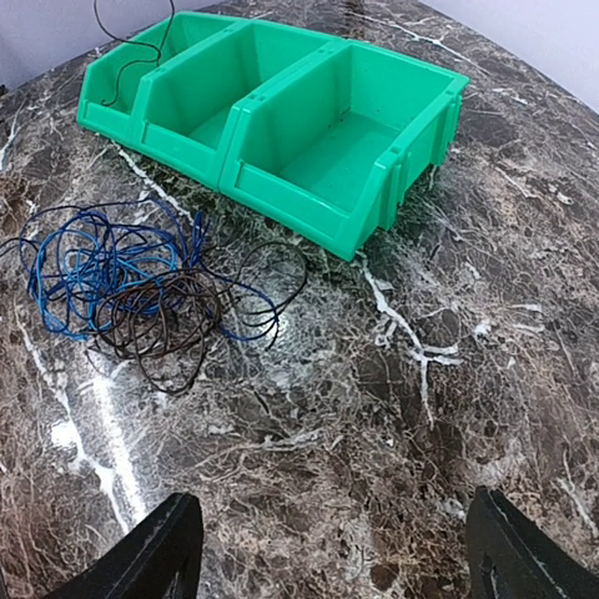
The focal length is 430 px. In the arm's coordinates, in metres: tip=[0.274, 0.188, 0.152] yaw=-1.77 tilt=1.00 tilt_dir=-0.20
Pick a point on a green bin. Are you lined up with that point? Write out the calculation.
Green bin: at (308, 201)
Where the gripper would land if it went straight down: (335, 529)
Offset right in the image ≈ -0.016 m
Offset up in the image ≈ 0.199 m
Image right, in the arm's axes = (cos(yaw), sin(yaw)) = (cos(-1.77), sin(-1.77)) = (-0.198, -0.980)
Image up, in the arm's axes = (-sin(yaw), cos(yaw)) = (0.980, -0.198)
Move = offset right × image right + offset up × image up = -0.016 × (-0.198, -0.980) + 0.199 × (0.980, -0.198) = (0.198, -0.024) m
New position = tip + move = (0.274, 0.188) + (0.198, -0.024) = (0.472, 0.164) m
Length of the move = √(0.198² + (-0.024)²) = 0.199 m
Lined up (within 0.02 m)? 0.199 ≥ 0.02, so no
